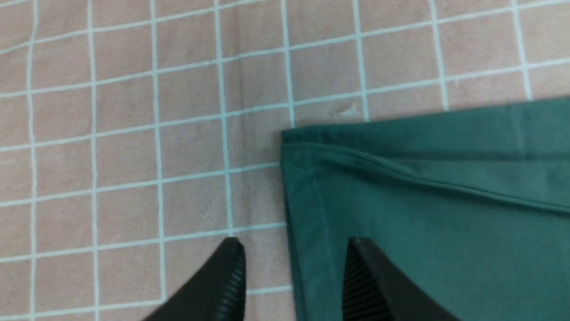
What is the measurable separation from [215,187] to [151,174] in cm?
4.7

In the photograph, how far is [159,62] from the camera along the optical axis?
0.287m

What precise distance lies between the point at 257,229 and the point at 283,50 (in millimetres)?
120

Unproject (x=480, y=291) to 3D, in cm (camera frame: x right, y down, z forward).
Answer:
(10.8, 7.0, 22.6)

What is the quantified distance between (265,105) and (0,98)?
0.210m

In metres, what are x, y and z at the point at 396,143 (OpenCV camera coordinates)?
(0.067, -0.013, 0.245)

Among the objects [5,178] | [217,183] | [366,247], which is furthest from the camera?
[5,178]

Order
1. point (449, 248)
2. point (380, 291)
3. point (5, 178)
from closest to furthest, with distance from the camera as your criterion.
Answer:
point (380, 291) → point (449, 248) → point (5, 178)

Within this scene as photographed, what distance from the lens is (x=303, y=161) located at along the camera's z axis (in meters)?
0.254

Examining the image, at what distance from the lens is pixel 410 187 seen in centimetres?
24.0

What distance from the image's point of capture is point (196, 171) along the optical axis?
0.271 metres

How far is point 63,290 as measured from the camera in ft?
0.908

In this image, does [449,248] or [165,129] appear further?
[165,129]

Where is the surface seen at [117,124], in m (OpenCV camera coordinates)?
(-0.120, -0.029, 0.287)

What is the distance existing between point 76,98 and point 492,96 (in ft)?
0.925

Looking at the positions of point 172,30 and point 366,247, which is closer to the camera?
point 366,247

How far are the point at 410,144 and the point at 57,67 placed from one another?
26.1 cm

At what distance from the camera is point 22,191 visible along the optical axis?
0.294m

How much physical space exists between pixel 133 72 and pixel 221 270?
0.776 ft

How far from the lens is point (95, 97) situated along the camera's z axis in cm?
29.3

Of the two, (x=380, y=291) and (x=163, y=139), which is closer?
(x=380, y=291)

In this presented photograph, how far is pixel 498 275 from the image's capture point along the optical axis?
0.736 ft

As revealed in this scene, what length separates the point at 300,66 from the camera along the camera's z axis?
265 millimetres
